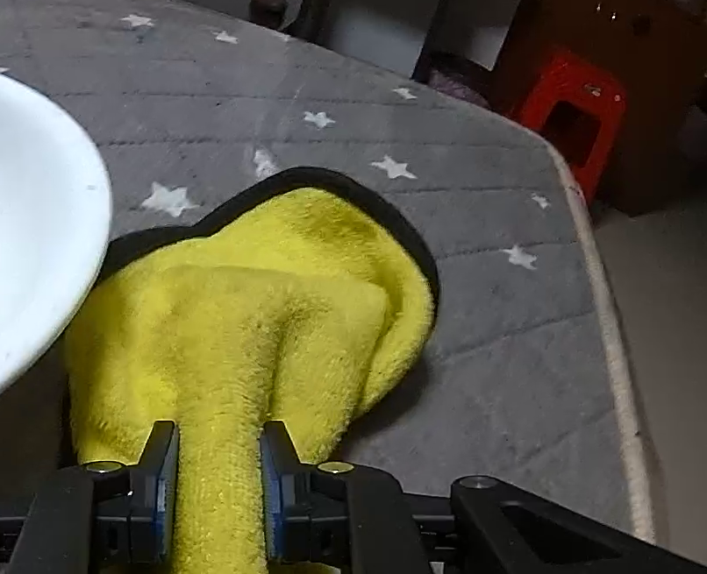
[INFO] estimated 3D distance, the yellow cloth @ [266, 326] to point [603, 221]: 231.2cm
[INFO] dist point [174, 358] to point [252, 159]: 19.2cm
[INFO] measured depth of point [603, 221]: 225.9cm
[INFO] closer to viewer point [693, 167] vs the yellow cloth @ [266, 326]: The yellow cloth @ [266, 326]
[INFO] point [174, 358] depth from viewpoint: 14.9cm
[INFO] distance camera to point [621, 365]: 29.9cm
